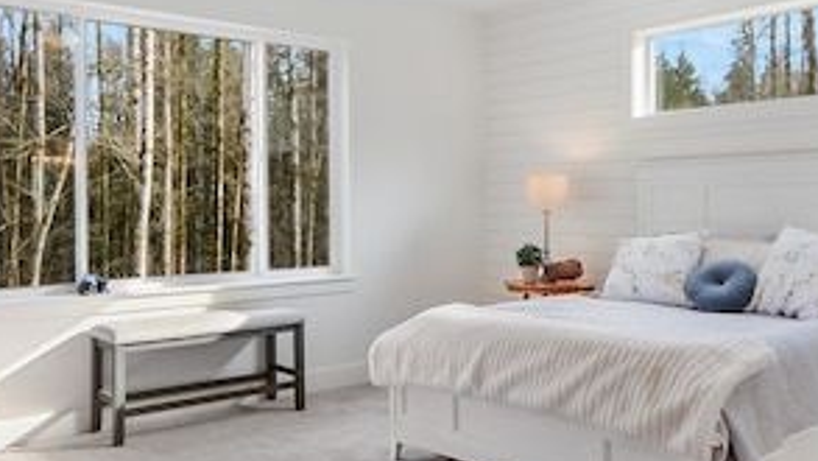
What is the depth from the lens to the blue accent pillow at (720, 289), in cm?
390.3
